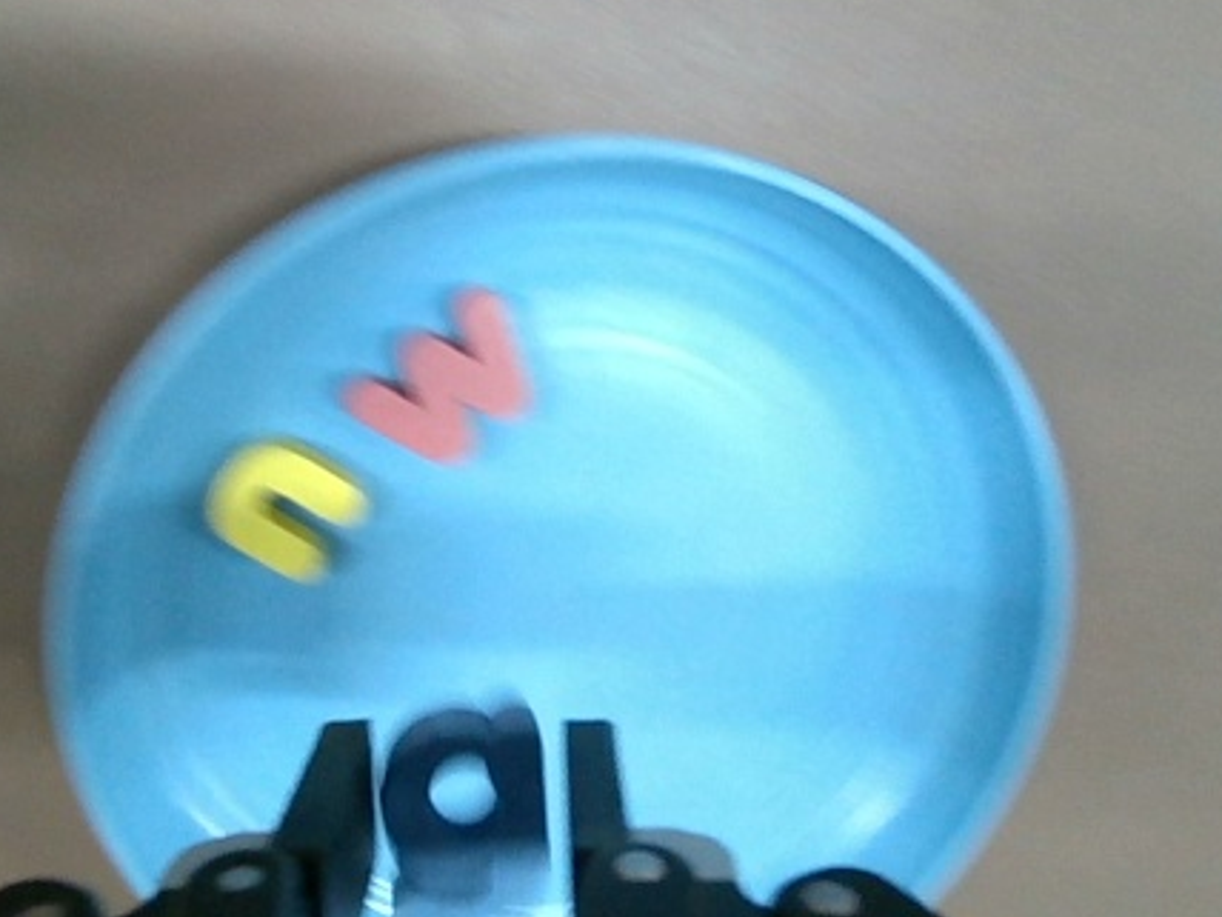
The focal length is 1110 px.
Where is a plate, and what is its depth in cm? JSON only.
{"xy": [763, 512], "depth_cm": 23.4}
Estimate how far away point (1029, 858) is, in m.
0.27
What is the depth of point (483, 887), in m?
0.15
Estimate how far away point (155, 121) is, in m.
0.20
